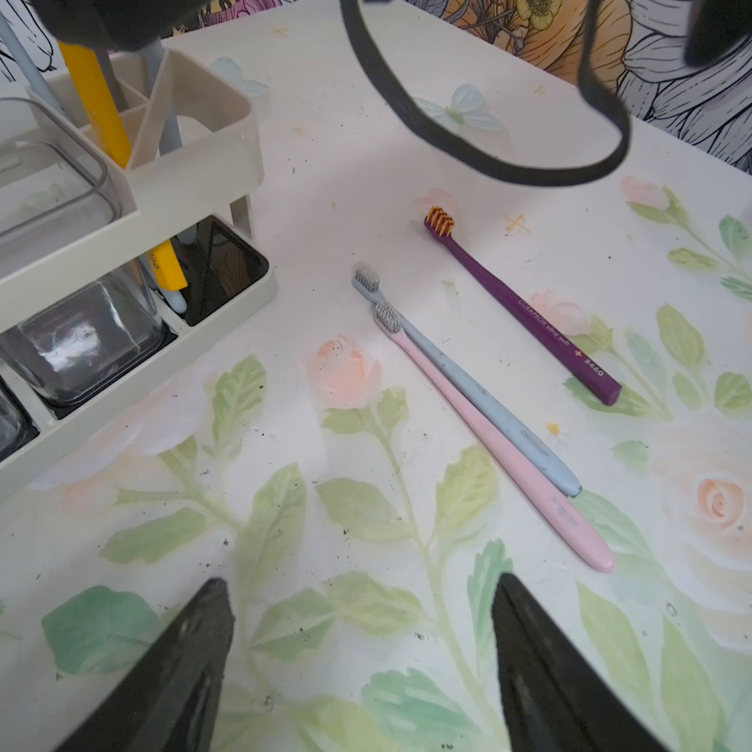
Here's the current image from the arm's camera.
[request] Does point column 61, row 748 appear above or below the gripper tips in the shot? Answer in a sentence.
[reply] In the shot, point column 61, row 748 is below the gripper tips.
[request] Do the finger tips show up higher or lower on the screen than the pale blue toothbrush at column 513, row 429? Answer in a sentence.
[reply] In the frame, the finger tips appear lower than the pale blue toothbrush at column 513, row 429.
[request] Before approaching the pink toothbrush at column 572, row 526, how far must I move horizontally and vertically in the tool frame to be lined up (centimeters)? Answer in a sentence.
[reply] To center the pink toothbrush at column 572, row 526 on the tool axis, the gripper moves 10.6cm right and 7.9cm down.
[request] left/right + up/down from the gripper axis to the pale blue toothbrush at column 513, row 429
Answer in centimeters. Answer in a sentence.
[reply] To line the gripper up with the pale blue toothbrush at column 513, row 429 in its own frame, it should move 8.5cm right and 5.2cm down.
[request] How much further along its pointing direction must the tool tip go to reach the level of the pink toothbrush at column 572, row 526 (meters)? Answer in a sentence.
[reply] The approach-axis offset between the TCP and the pink toothbrush at column 572, row 526 is 0.095m.
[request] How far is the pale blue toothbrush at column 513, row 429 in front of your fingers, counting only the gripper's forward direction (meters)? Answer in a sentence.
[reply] Depth-wise, along the approach, the pale blue toothbrush at column 513, row 429 lies in front of the fingers by 0.137m.
